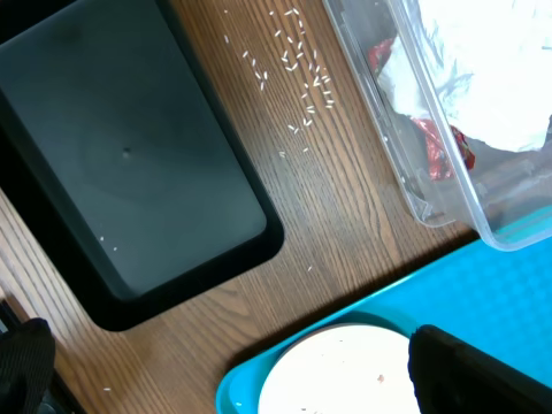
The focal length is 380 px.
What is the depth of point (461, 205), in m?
0.35
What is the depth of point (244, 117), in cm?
32.8
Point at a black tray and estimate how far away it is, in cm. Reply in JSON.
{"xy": [92, 213], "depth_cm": 34.0}
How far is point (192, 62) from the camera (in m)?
0.32
